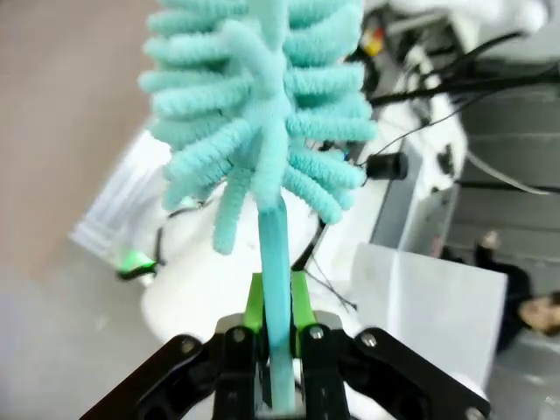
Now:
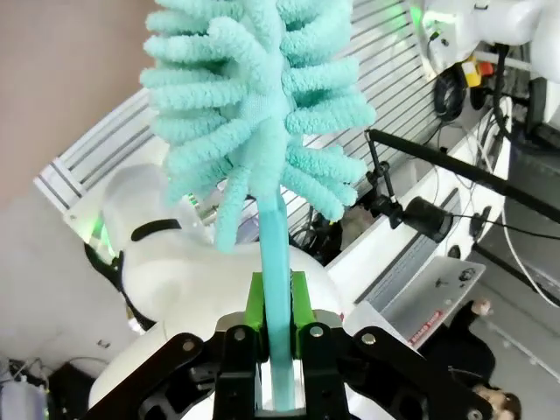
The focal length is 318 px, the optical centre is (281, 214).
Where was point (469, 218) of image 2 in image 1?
[432, 158]
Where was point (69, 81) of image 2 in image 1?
[89, 140]
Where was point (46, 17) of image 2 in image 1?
[61, 104]
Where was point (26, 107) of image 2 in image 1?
[64, 163]
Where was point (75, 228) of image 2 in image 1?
[114, 263]
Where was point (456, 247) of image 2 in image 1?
[434, 188]
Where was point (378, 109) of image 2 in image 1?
hidden
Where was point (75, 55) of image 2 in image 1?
[88, 122]
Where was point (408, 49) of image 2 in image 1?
hidden
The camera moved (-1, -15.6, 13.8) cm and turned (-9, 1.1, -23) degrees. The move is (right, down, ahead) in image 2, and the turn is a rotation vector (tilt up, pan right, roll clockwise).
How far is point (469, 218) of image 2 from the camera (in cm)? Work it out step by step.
Match in image 1: (432, 158)
Lens distortion: too large to triangulate
Depth ≈ 98.4 cm
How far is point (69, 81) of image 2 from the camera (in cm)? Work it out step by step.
Match in image 1: (89, 140)
Lens distortion: too large to triangulate
Depth ≈ 25.6 cm
